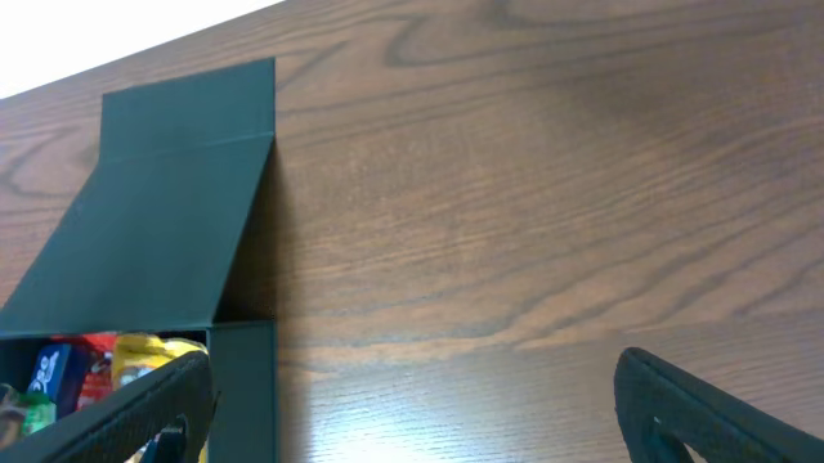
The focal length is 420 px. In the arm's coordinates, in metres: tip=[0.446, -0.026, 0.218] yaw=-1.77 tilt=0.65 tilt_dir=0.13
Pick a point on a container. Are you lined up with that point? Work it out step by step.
Container: pixel (182, 193)
Spot straight below the gripper: (481, 330)
Gap right in the picture ≈ -0.252 m
Gap up in the picture ≈ 0.111 m
Picture right, in the arm's axes = (cos(yaw), sin(yaw)) = (cos(-1.77), sin(-1.77)) = (-0.198, -0.980)
Picture up, in the arm's axes = (-sin(yaw), cos(yaw)) = (0.980, -0.198)
Move = gap right · picture right + gap up · picture up = -0.252 · (-0.198, -0.980) + 0.111 · (0.980, -0.198) = (0.159, 0.225) m
New position = tip + move = (0.446, -0.026) + (0.159, 0.225) = (0.605, 0.199) m
Distance to move = √(0.159² + 0.225²) = 0.276 m
Lined up (within 0.02 m)? 0.276 ≥ 0.02, so no
